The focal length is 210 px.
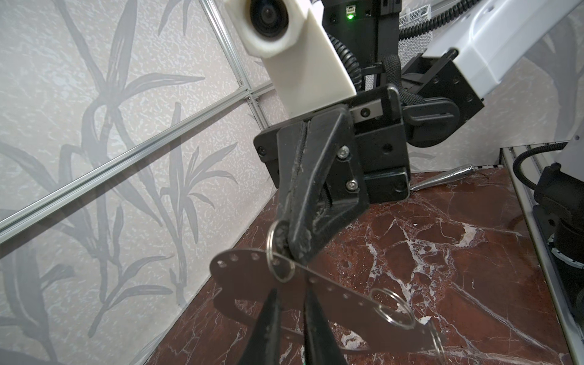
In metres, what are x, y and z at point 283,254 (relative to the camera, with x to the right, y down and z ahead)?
(-0.003, 0.028, 0.085)

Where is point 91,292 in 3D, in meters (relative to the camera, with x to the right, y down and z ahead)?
(-0.450, 0.229, 0.463)

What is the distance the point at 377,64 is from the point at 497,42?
0.099 metres

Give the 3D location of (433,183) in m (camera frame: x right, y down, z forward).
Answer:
(0.370, 0.002, 0.542)

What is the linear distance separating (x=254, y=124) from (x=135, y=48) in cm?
42.4

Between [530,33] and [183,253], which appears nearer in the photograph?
[530,33]

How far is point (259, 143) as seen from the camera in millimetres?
155

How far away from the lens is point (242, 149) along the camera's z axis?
31.92 inches

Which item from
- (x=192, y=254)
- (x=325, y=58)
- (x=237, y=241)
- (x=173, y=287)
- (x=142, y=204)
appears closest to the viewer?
(x=325, y=58)

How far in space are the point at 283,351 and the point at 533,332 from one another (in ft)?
1.223

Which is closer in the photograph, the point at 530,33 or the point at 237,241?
the point at 530,33

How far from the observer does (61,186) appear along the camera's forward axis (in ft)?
1.427

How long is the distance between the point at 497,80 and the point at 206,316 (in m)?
0.664

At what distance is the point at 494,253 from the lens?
0.369m

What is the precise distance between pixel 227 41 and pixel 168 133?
0.397 m

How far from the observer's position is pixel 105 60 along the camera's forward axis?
50.0 centimetres

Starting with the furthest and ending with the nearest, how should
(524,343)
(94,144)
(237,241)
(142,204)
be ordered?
(237,241) > (142,204) > (94,144) > (524,343)

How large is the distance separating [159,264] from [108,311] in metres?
0.128

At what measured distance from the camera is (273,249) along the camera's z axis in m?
0.084

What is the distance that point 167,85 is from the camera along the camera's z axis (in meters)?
0.610

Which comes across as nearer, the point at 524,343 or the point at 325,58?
the point at 325,58

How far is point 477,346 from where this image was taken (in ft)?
0.953

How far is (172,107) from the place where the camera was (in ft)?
2.022
